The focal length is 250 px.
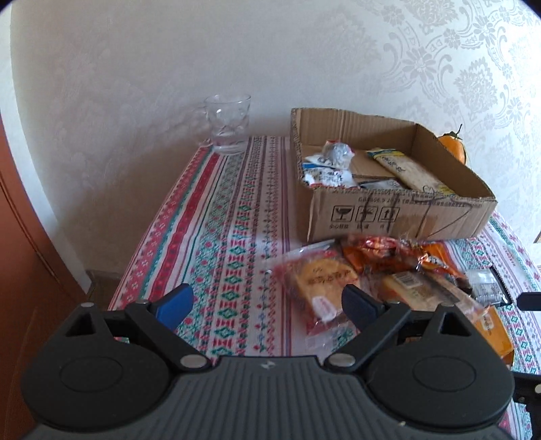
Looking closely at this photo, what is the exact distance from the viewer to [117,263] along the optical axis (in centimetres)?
73.5

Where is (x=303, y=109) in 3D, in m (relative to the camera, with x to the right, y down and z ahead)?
(0.060, -0.199, 0.394)

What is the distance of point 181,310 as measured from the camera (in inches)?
4.72

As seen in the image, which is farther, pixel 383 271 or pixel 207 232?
pixel 207 232

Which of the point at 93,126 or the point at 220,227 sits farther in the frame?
the point at 93,126

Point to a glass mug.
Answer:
(230, 125)

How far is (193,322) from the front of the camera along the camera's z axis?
0.191 m

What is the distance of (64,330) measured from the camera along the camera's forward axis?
0.062 m

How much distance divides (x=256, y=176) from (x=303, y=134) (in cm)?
13.4

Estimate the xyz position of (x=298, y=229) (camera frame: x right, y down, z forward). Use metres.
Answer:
(0.031, 0.002, 0.257)

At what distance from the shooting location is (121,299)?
0.203 metres

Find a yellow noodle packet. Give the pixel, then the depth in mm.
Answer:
(405, 169), 337 mm

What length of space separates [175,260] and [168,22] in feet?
1.393

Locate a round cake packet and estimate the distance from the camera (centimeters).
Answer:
[318, 281], 19.6 centimeters

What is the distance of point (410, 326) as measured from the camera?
3.05 inches

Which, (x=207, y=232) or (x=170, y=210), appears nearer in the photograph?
(x=207, y=232)

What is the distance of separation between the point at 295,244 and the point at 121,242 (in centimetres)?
62.8

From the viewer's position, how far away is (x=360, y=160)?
38.3cm

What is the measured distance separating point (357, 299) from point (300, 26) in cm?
44.6

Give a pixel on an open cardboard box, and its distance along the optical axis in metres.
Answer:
[389,217], 0.228 metres

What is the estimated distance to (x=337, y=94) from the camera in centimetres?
41.9
